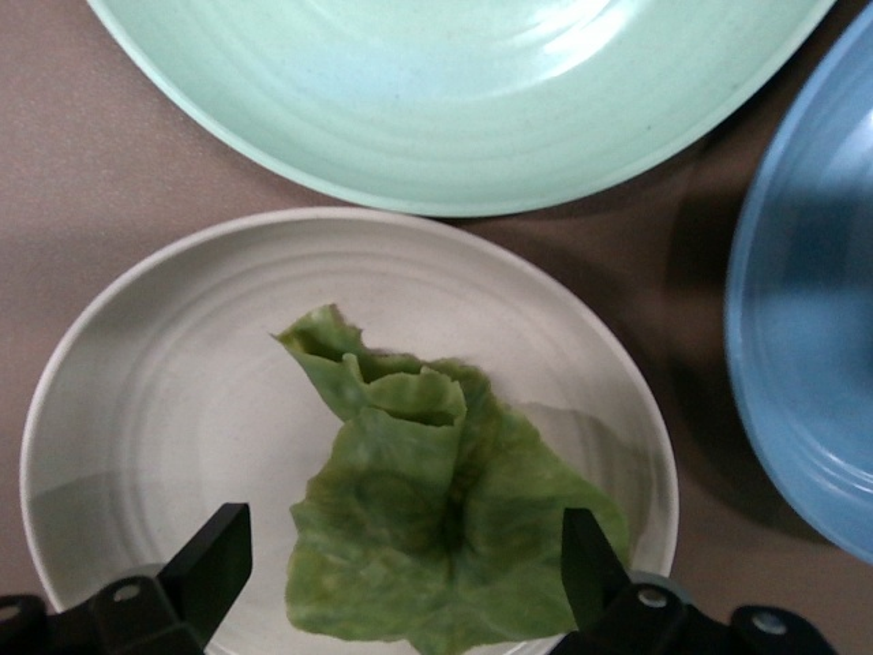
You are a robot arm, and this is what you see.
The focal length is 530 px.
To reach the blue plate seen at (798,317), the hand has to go right.
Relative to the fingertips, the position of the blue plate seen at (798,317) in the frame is higher.
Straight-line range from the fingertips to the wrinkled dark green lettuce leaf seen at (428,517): 0.010 m.
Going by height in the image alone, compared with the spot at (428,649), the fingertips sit higher.
